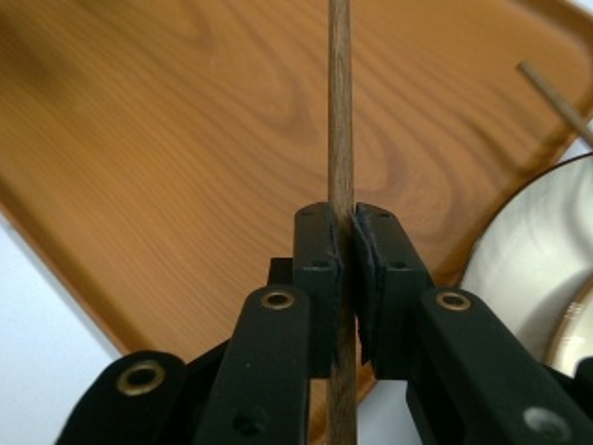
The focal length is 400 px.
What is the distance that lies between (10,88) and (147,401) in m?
0.215

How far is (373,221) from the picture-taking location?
95 mm

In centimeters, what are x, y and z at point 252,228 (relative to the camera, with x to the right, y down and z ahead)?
(-1.9, 0.3, 17.6)

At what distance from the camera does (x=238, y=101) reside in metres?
0.199

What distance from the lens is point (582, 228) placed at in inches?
6.42

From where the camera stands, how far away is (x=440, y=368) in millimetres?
62

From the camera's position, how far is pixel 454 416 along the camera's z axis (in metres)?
0.060

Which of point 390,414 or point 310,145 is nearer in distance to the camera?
point 390,414

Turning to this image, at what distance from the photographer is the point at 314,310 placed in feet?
0.254

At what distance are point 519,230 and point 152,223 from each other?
152 mm

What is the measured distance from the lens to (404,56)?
0.206 m

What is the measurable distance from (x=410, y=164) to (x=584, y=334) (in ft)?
0.355

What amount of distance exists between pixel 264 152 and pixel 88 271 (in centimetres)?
9.2

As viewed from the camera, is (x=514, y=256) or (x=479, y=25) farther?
(x=479, y=25)

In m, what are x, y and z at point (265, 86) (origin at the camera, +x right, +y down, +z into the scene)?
(-0.015, -0.068, 0.202)

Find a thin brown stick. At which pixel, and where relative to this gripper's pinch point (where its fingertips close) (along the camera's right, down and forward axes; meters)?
(340, 112), offset (-0.001, -0.035, -0.009)

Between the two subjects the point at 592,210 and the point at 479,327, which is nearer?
the point at 479,327

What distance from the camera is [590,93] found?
19.3cm
